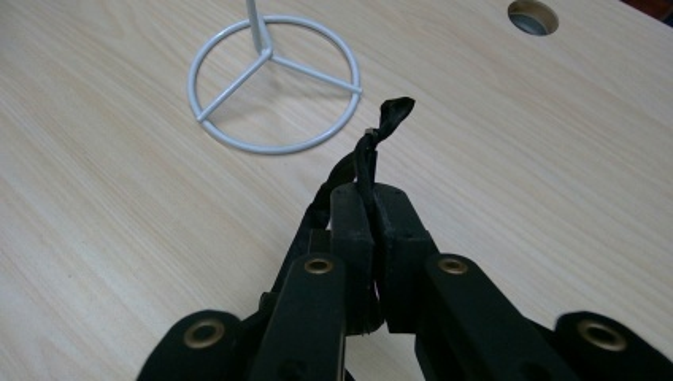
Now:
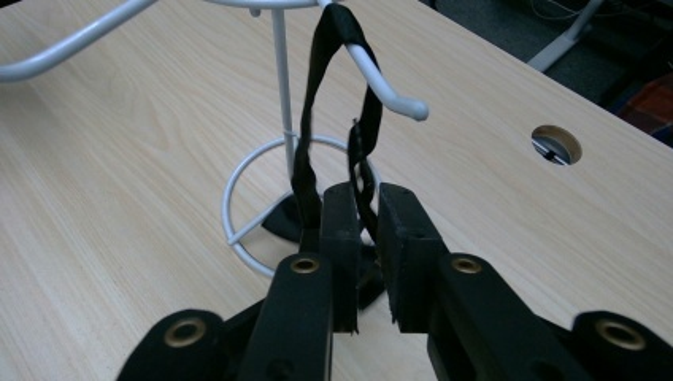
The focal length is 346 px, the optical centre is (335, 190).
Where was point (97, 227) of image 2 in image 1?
[54, 116]
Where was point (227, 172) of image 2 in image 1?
[190, 56]
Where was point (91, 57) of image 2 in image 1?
out of view
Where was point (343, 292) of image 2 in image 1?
on the gripper
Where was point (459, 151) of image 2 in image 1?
[433, 26]
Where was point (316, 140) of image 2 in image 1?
[283, 22]
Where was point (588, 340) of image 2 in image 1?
on the gripper
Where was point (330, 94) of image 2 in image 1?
out of view
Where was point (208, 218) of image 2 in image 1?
[174, 100]
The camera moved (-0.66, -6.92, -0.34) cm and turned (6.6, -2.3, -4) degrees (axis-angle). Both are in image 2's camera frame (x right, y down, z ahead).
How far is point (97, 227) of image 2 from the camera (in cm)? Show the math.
In image 1: (54, 116)
Lens distortion: small
With the camera's turn undone = (54, 116) rotated by (-6.6, 2.3, 4) degrees = (86, 141)
Parallax in y = 141 − 227 = -86 px
Pixels from centre = 141 − 190 = -49 px
Depth = (focal length × move down − pixels from centre × move ahead) ÷ parallax = (346 × (-6.92) − (-49) × (-0.34)) ÷ (-86) = (-2394.32 − 16.66) ÷ (-86) = -2410.98 ÷ (-86) = 28.0 cm
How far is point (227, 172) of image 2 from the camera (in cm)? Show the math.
In image 1: (190, 56)
Lens distortion: small
With the camera's turn undone = (190, 56) rotated by (-6.6, 2.3, 4) degrees = (219, 93)
Parallax in y = 93 − 172 = -79 px
Pixels from centre = 93 − 190 = -97 px
Depth = (focal length × move down − pixels from centre × move ahead) ÷ parallax = (346 × (-6.92) − (-97) × (-0.34)) ÷ (-79) = (-2394.32 − 32.98) ÷ (-79) = -2427.3 ÷ (-79) = 30.7 cm
